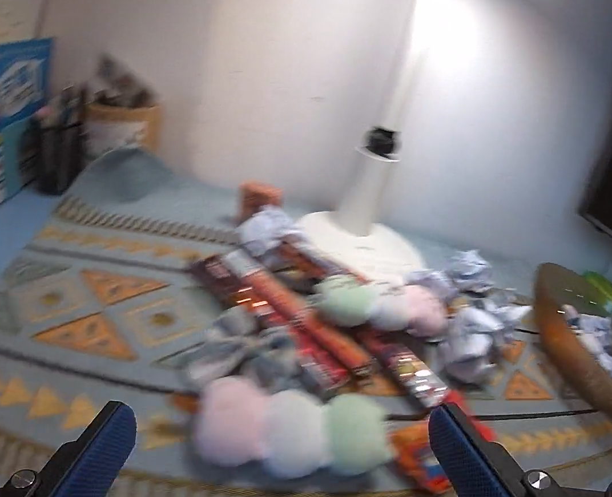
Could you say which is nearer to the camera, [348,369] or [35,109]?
[348,369]

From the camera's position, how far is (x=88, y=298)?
0.793 feet

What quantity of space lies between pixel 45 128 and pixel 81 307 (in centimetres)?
25.8

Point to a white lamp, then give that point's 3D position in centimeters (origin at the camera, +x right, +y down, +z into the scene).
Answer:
(391, 110), at (9.5, -15.3, 35.8)

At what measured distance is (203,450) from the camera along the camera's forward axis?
15.5 centimetres

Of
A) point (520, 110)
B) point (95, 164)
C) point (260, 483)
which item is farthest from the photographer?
point (520, 110)

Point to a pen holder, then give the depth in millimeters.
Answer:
(57,156), 355 millimeters

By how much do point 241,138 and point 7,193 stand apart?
1.065 ft

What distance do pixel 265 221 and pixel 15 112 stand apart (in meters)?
0.358

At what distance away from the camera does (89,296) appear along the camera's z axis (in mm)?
243

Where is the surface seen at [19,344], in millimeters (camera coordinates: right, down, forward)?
(-204, 60, 181)

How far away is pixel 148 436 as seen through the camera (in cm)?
16.4

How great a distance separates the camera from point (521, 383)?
0.292m

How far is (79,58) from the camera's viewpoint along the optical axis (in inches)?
13.83

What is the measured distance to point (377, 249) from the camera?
0.406m

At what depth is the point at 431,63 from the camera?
39.7 centimetres

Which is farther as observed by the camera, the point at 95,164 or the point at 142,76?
the point at 142,76

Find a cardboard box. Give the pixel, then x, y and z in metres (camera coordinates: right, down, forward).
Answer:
(124, 128), at (-0.195, -0.141, 0.337)

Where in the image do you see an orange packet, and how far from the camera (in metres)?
(421, 459), 0.179 metres

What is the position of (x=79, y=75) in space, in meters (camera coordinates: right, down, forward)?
(-0.295, -0.250, 0.361)

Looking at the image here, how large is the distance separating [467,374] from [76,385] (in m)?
0.302
